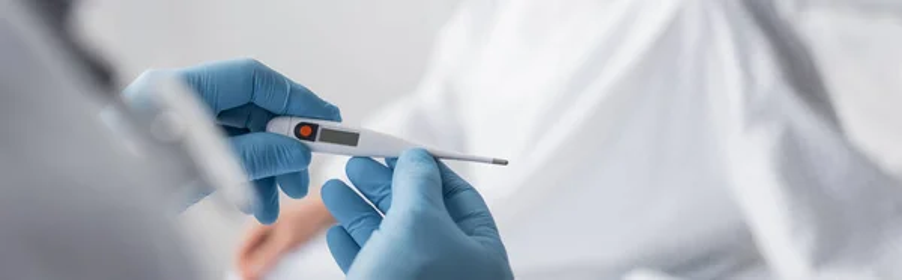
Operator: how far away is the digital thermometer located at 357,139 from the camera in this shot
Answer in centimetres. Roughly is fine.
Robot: around 61 centimetres
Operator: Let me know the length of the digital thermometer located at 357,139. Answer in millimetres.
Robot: around 123 millimetres
